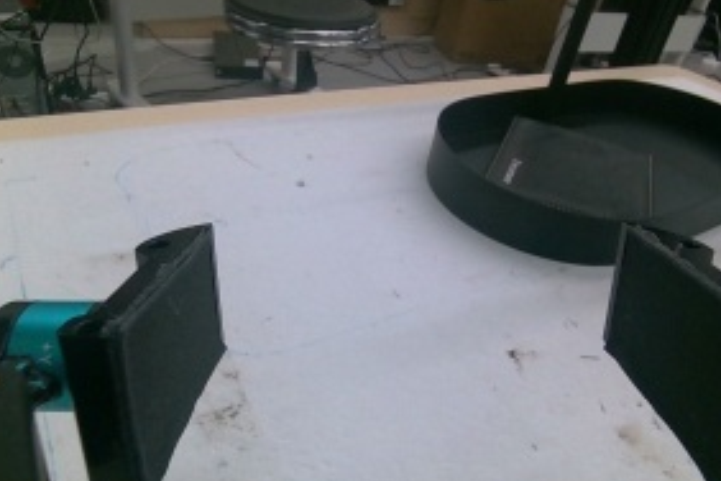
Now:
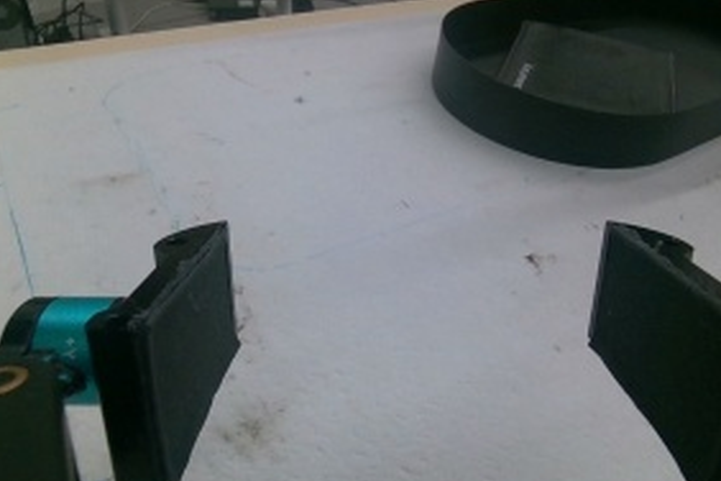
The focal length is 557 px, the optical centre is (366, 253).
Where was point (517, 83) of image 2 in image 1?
[506, 178]
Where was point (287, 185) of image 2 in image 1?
[286, 270]
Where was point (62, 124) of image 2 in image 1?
[76, 197]
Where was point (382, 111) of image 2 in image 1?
[378, 198]
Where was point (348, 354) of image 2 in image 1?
[336, 445]
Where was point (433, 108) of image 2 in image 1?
[426, 198]
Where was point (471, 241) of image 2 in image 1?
[457, 334]
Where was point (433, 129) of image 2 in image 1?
[426, 218]
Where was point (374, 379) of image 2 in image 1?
[360, 472]
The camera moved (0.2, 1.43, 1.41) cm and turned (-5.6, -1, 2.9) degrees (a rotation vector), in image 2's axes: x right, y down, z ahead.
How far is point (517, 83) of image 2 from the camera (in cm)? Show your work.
In image 1: (506, 178)
Lens distortion: small
Corrected for the turn = (506, 178) rotated by (5.6, 1, -2.9) degrees = (514, 114)
Parallax in y = 114 - 83 = 31 px
Pixels from centre = 114 - 253 = -139 px
Depth = (focal length * move down - pixels from centre * move ahead) / parallax = (557 * 1.43 - (-139) * 1.41) / 31 = (796.51 - (-195.99)) / 31 = 992.5 / 31 = 32.0 cm
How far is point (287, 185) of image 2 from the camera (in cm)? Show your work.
In image 1: (286, 270)
Lens distortion: small
Corrected for the turn = (286, 270) rotated by (5.6, 1, -2.9) degrees = (295, 219)
Parallax in y = 219 - 185 = 34 px
Pixels from centre = 219 - 253 = -34 px
Depth = (focal length * move down - pixels from centre * move ahead) / parallax = (557 * 1.43 - (-34) * 1.41) / 34 = (796.51 - (-47.94)) / 34 = 844.45 / 34 = 24.8 cm
